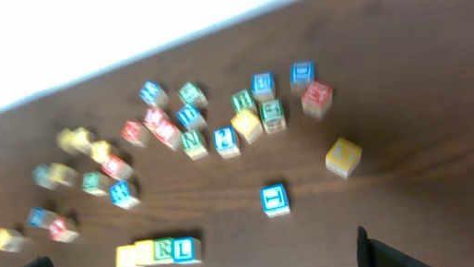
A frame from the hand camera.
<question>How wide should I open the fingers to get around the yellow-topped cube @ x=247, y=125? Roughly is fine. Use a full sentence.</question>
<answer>The width of the yellow-topped cube @ x=247, y=125 is 2 inches.</answer>
